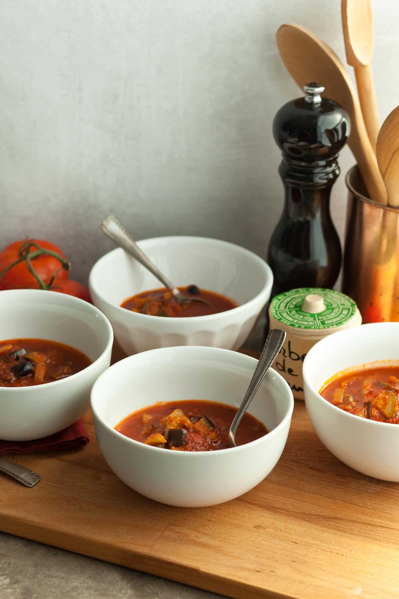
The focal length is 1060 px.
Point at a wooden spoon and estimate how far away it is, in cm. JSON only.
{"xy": [338, 89], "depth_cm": 95.0}
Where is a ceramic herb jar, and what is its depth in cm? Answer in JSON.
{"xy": [308, 326], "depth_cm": 89.8}
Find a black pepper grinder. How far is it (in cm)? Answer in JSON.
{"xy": [307, 192], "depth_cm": 95.0}
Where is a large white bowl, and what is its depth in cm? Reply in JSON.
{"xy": [190, 384], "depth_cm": 86.0}
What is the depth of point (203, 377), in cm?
85.6
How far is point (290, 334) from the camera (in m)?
0.902
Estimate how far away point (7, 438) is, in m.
0.832
